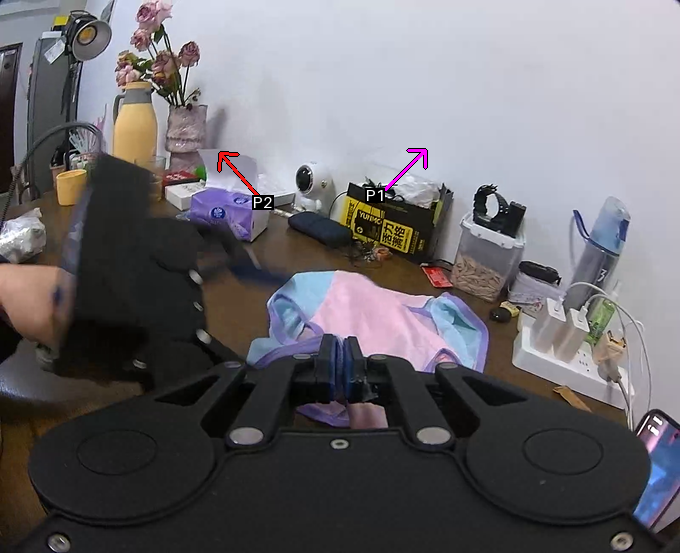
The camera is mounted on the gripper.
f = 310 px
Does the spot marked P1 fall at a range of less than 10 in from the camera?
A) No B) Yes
A)

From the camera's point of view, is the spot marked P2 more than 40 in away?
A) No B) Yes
A)

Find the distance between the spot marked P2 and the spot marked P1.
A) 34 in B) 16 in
B)

